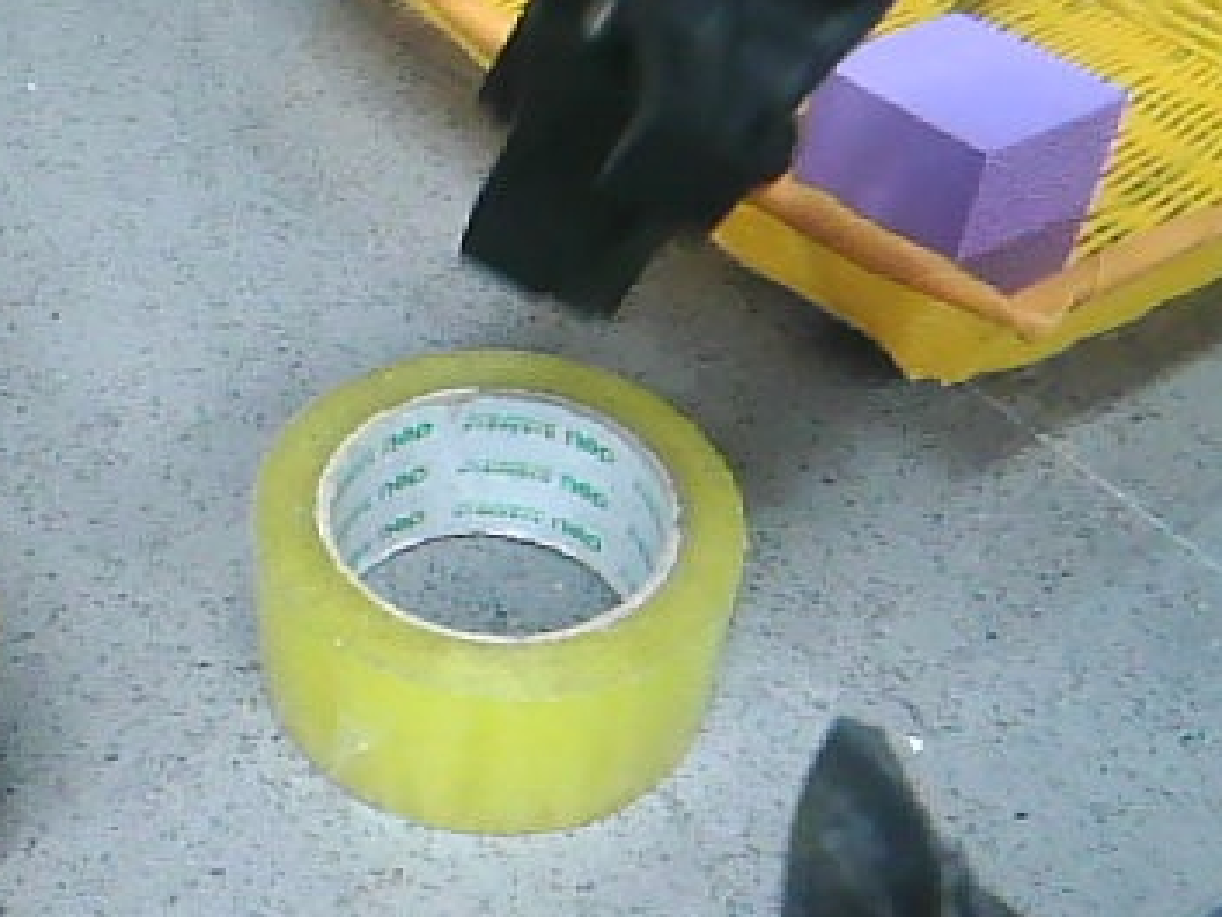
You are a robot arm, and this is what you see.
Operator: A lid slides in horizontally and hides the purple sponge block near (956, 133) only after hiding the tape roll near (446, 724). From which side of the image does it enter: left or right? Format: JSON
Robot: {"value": "left"}
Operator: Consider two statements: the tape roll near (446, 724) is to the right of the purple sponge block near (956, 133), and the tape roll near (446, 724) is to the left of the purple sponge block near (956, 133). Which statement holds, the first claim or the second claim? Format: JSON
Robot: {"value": "the second claim"}
